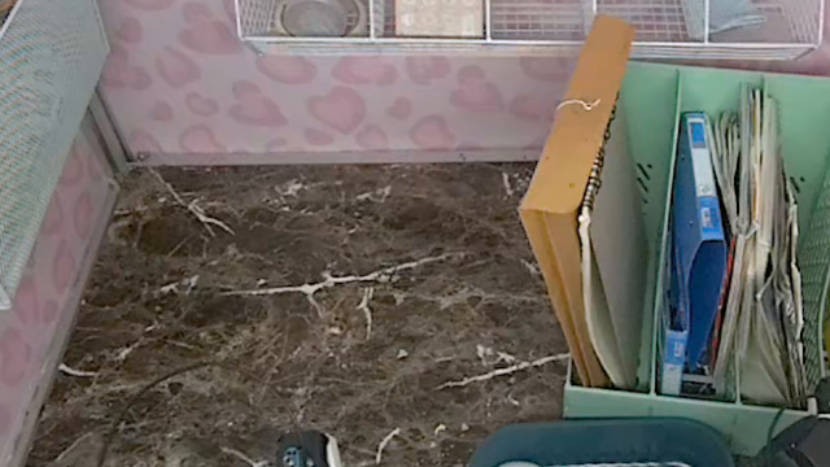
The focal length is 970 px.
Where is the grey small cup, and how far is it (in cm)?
(730, 8), 102.2 cm
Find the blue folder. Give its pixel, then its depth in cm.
(697, 260), 86.9 cm
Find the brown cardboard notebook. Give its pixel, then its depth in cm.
(551, 221), 74.3 cm
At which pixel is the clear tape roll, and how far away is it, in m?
(306, 13), 0.986 m
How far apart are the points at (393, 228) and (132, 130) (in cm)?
38.2
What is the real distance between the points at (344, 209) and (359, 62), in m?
0.178
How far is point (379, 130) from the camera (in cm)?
124.7
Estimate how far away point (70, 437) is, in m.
0.990
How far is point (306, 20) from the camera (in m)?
0.982
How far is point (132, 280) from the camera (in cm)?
111.3
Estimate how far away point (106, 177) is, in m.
1.256
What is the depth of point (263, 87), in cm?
118.9
